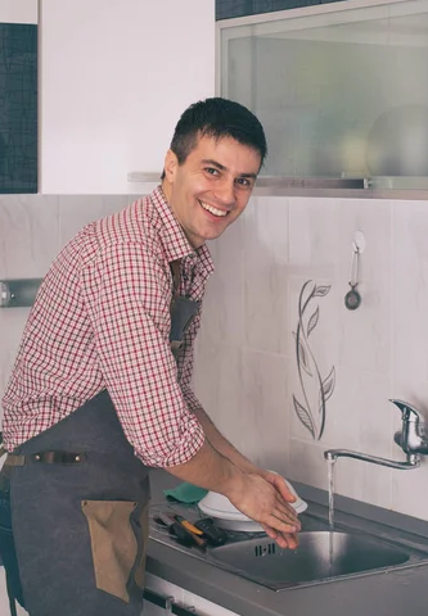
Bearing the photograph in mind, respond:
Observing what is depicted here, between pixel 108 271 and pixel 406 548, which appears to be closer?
pixel 108 271

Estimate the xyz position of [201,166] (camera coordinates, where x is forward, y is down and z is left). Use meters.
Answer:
(2.33, -0.26, 0.02)

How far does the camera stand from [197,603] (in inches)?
96.5

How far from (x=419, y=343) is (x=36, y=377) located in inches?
30.9

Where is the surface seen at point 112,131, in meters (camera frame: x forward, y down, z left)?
(2.86, -0.40, 0.23)

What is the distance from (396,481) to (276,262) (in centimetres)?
65

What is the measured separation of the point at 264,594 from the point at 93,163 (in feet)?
3.55

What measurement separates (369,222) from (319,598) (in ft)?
2.83

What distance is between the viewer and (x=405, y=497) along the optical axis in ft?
8.86

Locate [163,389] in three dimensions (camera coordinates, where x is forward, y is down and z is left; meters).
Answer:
(2.16, 0.14, 0.08)

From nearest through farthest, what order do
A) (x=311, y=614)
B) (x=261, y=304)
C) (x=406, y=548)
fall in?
1. (x=311, y=614)
2. (x=406, y=548)
3. (x=261, y=304)

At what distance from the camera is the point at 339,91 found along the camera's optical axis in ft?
8.03

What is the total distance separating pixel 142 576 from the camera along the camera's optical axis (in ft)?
8.20

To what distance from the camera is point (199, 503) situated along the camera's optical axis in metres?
2.89

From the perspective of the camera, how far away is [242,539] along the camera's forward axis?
2.71 metres

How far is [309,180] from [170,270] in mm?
358

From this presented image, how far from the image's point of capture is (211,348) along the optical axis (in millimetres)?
3409

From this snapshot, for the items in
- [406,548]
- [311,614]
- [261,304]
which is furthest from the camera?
[261,304]

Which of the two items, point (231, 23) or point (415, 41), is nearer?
point (415, 41)

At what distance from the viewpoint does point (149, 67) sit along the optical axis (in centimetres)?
281

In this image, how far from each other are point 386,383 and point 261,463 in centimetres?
57

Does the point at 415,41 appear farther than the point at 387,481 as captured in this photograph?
No

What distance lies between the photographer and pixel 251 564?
268 centimetres
